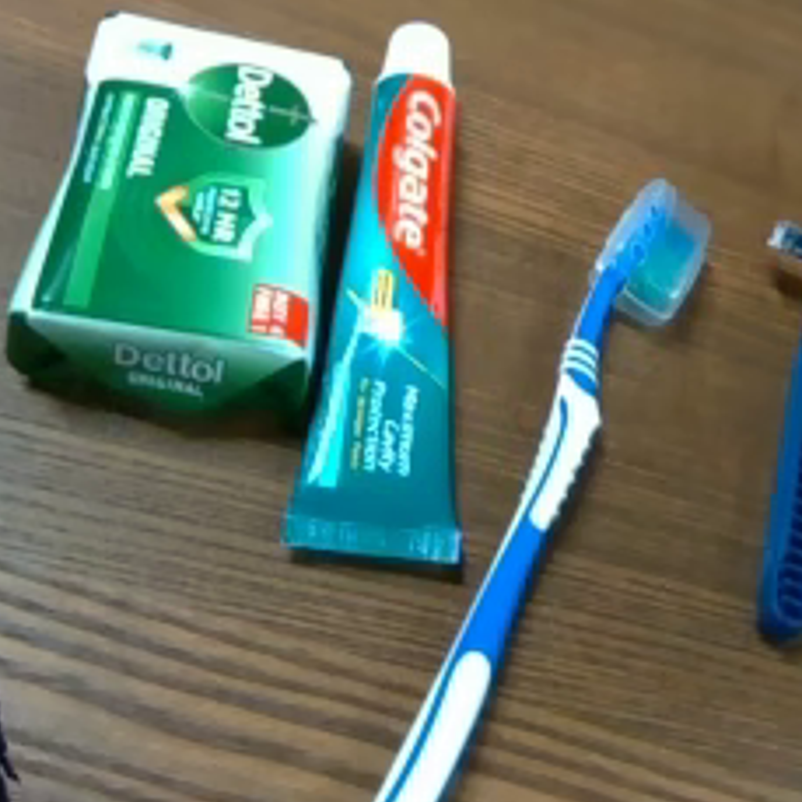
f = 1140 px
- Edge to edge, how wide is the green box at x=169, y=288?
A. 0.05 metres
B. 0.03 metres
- A
